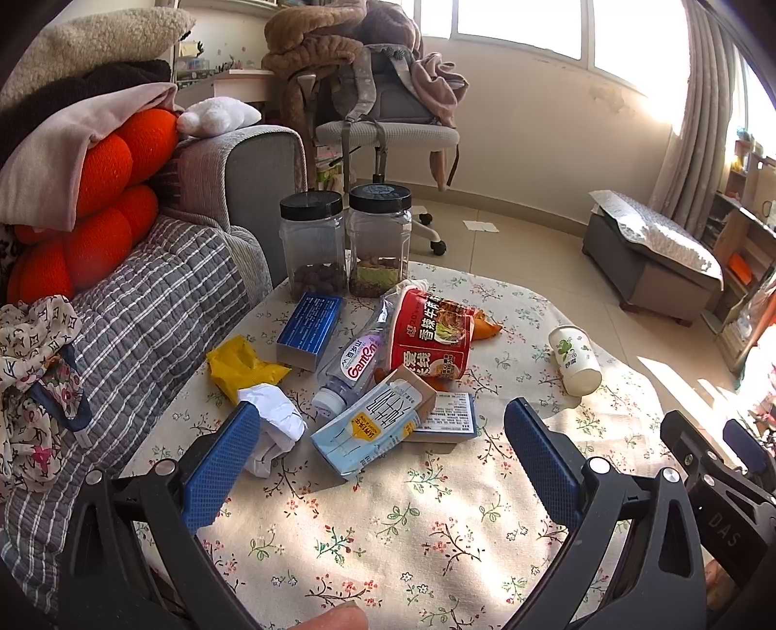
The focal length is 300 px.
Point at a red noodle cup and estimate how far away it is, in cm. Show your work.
Location: (432, 331)
Edges: (392, 326), (470, 342)
Size in the image = sqrt((470 - 392)**2 + (342 - 326)**2) = 80 px
Real size ~ 8.4 cm
Depth = focal length * real size / size in the image = 300 * 8.4 / 80 = 31.5 cm
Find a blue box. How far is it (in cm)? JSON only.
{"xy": [300, 346], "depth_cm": 33.1}
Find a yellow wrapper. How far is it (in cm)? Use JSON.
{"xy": [235, 366], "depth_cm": 32.9}
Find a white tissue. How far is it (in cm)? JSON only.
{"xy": [284, 425], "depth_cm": 23.2}
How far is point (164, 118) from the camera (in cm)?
28.7
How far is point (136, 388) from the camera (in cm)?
25.9
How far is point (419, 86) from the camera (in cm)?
80.6
